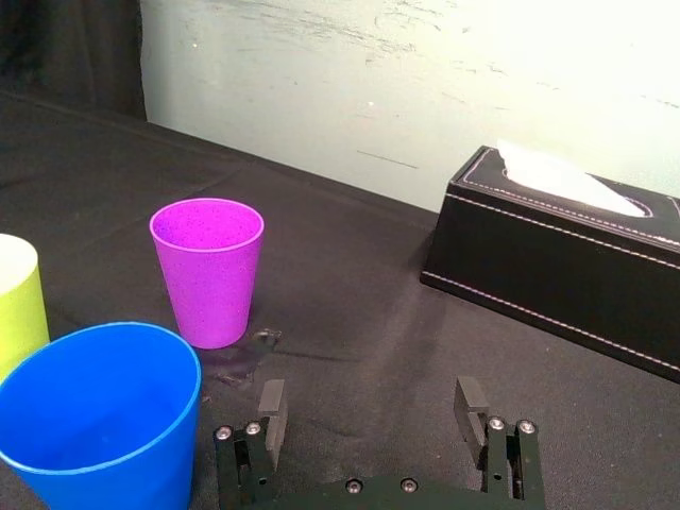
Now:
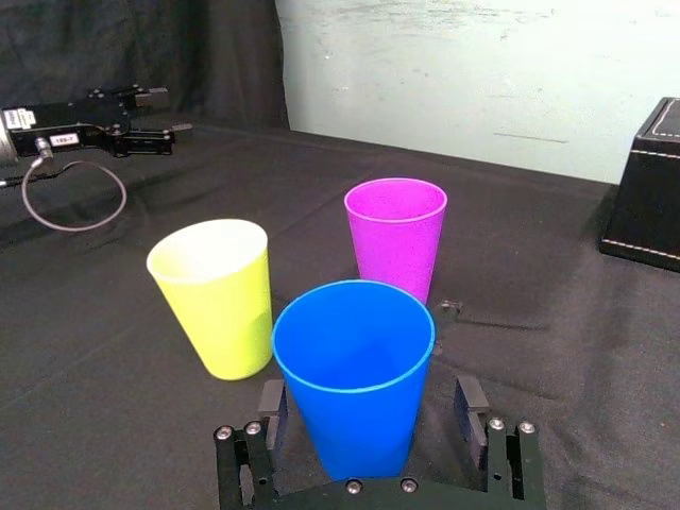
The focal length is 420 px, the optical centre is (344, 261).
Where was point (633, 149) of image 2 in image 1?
[448, 192]
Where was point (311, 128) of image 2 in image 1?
[174, 119]
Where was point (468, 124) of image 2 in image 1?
[332, 139]
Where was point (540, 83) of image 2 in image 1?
[398, 110]
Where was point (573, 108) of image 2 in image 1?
[424, 138]
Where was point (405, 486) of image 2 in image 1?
on the gripper
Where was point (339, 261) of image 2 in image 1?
[160, 279]
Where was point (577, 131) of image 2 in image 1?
[427, 159]
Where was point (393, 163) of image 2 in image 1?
[245, 171]
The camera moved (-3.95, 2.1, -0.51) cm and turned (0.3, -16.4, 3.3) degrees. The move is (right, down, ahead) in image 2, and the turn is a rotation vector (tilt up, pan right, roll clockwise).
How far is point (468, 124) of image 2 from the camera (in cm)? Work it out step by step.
Match in image 1: (332, 139)
Lens distortion: small
With the camera's turn undone = (332, 139) rotated by (-0.3, 16.4, -3.3) degrees = (447, 135)
Shift in x = 447 - 468 = -21 px
Pixels from centre = 447 - 344 = 103 px
Depth = (focal length * move right - pixels from centre * move ahead) / shift = (420 * (-3.95) - 103 * (-0.51)) / (-21) = (-1659 - (-52.53)) / (-21) = -1606.47 / (-21) = 76.5 cm
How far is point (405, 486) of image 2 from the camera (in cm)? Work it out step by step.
Match in image 1: it moves with the camera, so can't triangulate
Estimated depth ~ 11.9 cm
